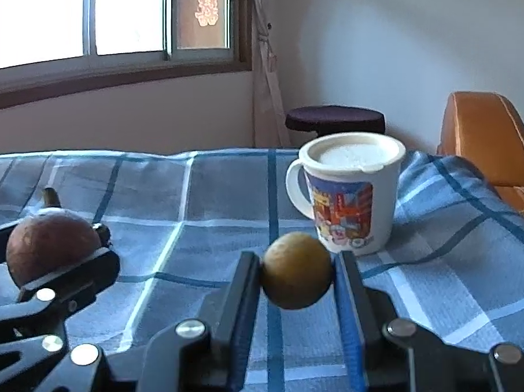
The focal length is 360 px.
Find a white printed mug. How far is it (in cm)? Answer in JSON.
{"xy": [353, 171], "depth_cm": 28.7}
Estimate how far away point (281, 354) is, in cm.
20.6
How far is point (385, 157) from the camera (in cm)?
30.9
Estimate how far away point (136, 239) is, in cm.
34.4
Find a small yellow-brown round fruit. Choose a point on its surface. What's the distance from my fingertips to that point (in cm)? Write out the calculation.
Where the fingertips would meet: pixel (295, 269), depth ≈ 12.9 cm
Small yellow-brown round fruit: pixel (295, 262), depth ≈ 11.4 cm
Forward = object depth - fingertip depth = 11.4 - 12.9 = -1.5 cm
Right of the fingertips ≈ 0.0 cm
Down from the fingertips ≈ -0.7 cm
Distance = √(forward² + right² + down²) = √((-1.5)² + 0.0² + (-0.7)²) = 1.7 cm
